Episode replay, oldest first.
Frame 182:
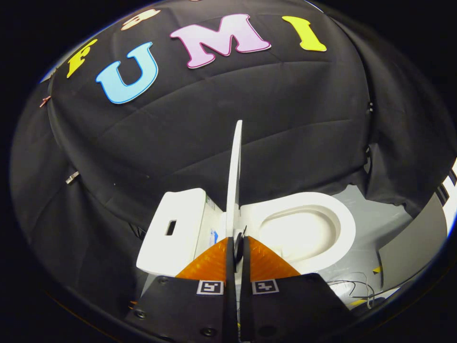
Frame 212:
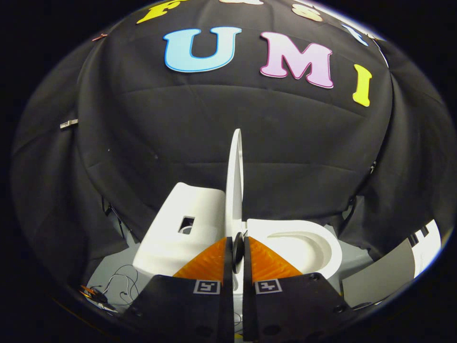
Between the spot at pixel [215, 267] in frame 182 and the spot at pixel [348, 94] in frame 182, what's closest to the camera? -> spot at pixel [215, 267] in frame 182
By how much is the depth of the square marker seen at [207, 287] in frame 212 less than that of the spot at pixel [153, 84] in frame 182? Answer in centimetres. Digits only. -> 38.1
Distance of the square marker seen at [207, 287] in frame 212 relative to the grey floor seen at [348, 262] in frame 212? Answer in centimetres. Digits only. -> 143.9
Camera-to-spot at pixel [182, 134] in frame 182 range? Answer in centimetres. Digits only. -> 61.4
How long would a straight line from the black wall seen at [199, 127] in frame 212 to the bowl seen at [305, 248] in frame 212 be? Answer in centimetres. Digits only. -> 79.9
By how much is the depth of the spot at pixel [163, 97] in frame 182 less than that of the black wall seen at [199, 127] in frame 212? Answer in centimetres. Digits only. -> 15.8
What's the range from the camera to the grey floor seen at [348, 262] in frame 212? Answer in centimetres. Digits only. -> 72.5
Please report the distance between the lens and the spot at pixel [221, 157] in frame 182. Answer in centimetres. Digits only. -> 70.8
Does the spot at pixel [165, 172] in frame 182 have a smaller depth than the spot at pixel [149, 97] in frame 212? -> No.
